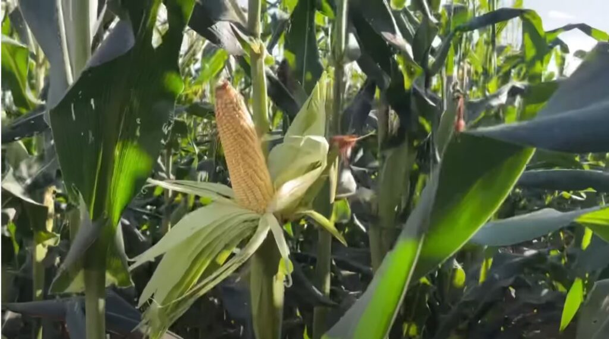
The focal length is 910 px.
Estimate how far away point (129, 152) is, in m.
1.306
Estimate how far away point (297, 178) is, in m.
1.260
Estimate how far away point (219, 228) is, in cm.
125.4
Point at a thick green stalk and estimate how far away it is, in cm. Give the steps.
Position in the image: (41, 256)
Edge pixels: (34, 336), (50, 186)
Apparent size = √((50 − 34)² + (336 − 186)²) = 151 px
Physical size ≈ 32.7 cm
Depth = focal length × physical size / apparent size = 910 × 32.7 / 151 = 197.1 cm
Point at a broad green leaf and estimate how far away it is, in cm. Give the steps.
Position in the image: (436, 226)
Edge pixels: (349, 336), (504, 144)
Apparent size = √((504 − 349)² + (336 − 144)²) = 247 px
Physical size ≈ 28.0 cm
Depth = focal length × physical size / apparent size = 910 × 28.0 / 247 = 103.2 cm
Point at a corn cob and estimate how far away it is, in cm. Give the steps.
Position in the image: (242, 150)
Edge pixels: (223, 82), (259, 212)
Apparent size = √((259 − 223)² + (212 − 82)²) = 135 px
Physical size ≈ 18.1 cm
Depth = focal length × physical size / apparent size = 910 × 18.1 / 135 = 122.0 cm
